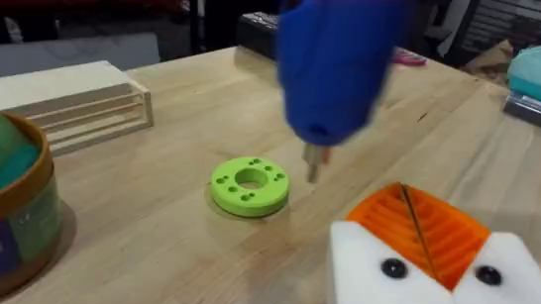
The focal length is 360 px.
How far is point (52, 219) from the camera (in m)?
0.288
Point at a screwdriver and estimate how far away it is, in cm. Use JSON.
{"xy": [332, 68], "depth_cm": 11.0}
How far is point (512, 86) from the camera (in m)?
0.757
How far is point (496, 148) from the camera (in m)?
0.615
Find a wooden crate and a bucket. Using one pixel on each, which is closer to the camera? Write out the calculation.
Wooden crate: pixel (68, 99), depth ≈ 42.4 cm
Bucket: pixel (21, 202), depth ≈ 24.8 cm
Compare the depths: 24.8 < 42.4
Answer: bucket
